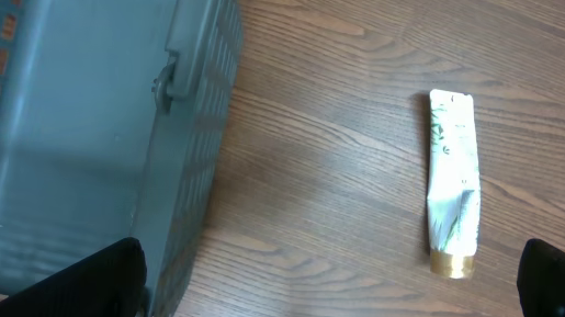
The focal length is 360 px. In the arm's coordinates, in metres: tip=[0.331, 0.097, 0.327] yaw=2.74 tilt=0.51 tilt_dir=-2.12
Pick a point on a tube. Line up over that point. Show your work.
Tube: at (454, 179)
Spot straight below the gripper: (301, 173)
Gap right in the image ≈ 0.172 m
Gap up in the image ≈ -0.003 m
Image right, in the arm's axes = (cos(yaw), sin(yaw)) = (cos(2.74), sin(2.74)) = (-0.920, 0.391)
Image up, in the arm's axes = (-sin(yaw), cos(yaw)) = (-0.391, -0.920)
Move = gap right · image right + gap up · image up = 0.172 · (-0.920, 0.391) + (-0.003) · (-0.391, -0.920) = (-0.157, 0.070) m
New position = tip + move = (0.331, 0.097) + (-0.157, 0.070) = (0.174, 0.167) m
Length of the move = √((-0.157)² + 0.070²) = 0.172 m
Lined up already (within 0.02 m)? 0.172 ≥ 0.02, so no
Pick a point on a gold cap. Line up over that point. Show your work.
Gold cap: at (452, 267)
Spot straight below the gripper: (301, 173)
Gap right in the image ≈ 0.167 m
Gap up in the image ≈ -0.099 m
Image right, in the arm's axes = (cos(yaw), sin(yaw)) = (cos(2.74), sin(2.74)) = (-0.920, 0.391)
Image up, in the arm's axes = (-sin(yaw), cos(yaw)) = (-0.391, -0.920)
Move = gap right · image right + gap up · image up = 0.167 · (-0.920, 0.391) + (-0.099) · (-0.391, -0.920) = (-0.115, 0.156) m
New position = tip + move = (0.331, 0.097) + (-0.115, 0.156) = (0.216, 0.253) m
Length of the move = √((-0.115)² + 0.156²) = 0.194 m
Lined up already (within 0.02 m)? 0.194 ≥ 0.02, so no
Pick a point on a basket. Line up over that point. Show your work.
Basket: at (109, 29)
Spot straight below the gripper: (301, 173)
Gap right in the image ≈ -0.223 m
Gap up in the image ≈ 0.163 m
Image right, in the arm's axes = (cos(yaw), sin(yaw)) = (cos(2.74), sin(2.74)) = (-0.920, 0.391)
Image up, in the arm's axes = (-sin(yaw), cos(yaw)) = (-0.391, -0.920)
Move = gap right · image right + gap up · image up = -0.223 · (-0.920, 0.391) + 0.163 · (-0.391, -0.920) = (0.141, -0.237) m
New position = tip + move = (0.331, 0.097) + (0.141, -0.237) = (0.472, -0.140) m
Length of the move = √(0.141² + (-0.237)²) = 0.276 m
Lined up already (within 0.02 m)? 0.276 ≥ 0.02, so no
